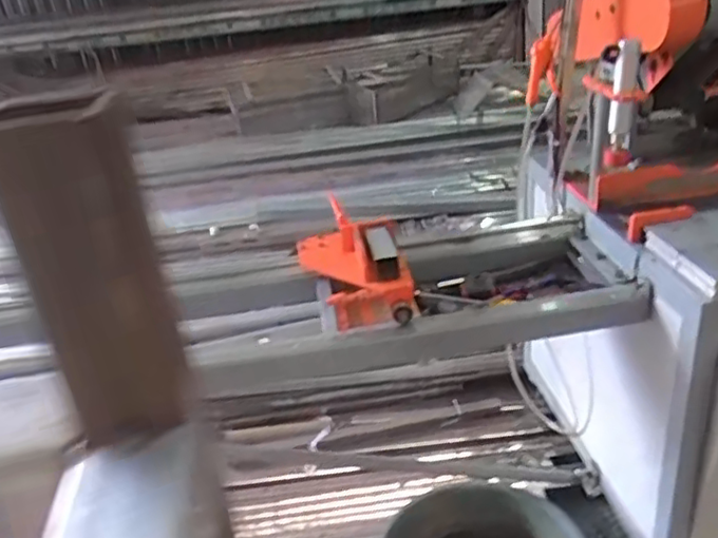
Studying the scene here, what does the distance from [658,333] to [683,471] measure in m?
0.238

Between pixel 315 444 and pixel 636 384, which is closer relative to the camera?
pixel 636 384

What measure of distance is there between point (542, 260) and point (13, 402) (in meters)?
1.221

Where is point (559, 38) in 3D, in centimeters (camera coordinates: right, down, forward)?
(41.1, -47.4, 138.0)

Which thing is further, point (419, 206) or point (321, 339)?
point (419, 206)

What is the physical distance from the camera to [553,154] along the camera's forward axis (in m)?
1.467

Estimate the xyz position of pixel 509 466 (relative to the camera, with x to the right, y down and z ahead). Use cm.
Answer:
(36.8, 48.4, 164.5)

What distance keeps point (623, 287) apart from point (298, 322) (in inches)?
48.43

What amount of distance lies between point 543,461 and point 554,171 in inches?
29.07

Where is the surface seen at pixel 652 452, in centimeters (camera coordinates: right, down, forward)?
(59.8, 37.4, 137.3)

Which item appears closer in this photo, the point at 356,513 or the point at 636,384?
the point at 636,384

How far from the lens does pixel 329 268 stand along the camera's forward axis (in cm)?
130.7

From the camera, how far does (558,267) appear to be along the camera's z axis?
1337 millimetres

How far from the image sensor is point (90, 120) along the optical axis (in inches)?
7.47

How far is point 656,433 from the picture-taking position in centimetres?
134.7

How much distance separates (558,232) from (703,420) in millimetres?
496

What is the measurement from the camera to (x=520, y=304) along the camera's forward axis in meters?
1.178

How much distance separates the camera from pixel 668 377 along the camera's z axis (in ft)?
4.103

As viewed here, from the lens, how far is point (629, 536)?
148.1 cm

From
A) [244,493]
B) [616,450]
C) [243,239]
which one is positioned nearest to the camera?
[616,450]

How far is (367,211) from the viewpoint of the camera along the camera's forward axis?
2763mm

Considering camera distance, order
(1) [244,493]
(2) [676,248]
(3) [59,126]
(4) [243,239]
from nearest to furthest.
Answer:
(3) [59,126] → (2) [676,248] → (1) [244,493] → (4) [243,239]

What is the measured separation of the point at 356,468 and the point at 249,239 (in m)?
1.268
